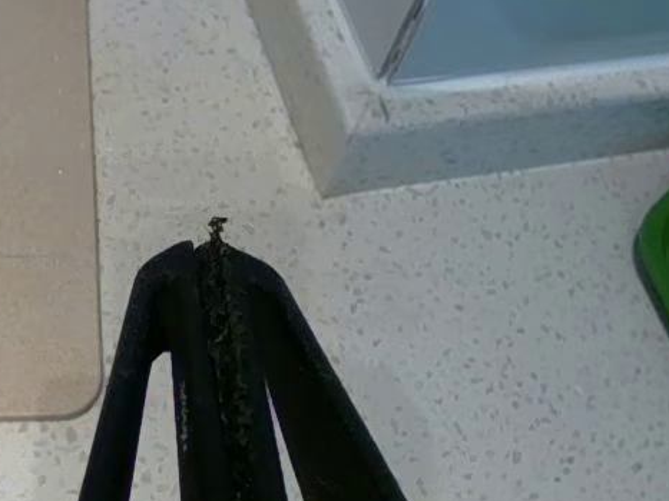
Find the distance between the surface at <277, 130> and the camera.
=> around 15.2 inches
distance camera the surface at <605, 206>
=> around 16.2 inches
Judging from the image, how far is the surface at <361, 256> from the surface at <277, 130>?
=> around 2.5 inches
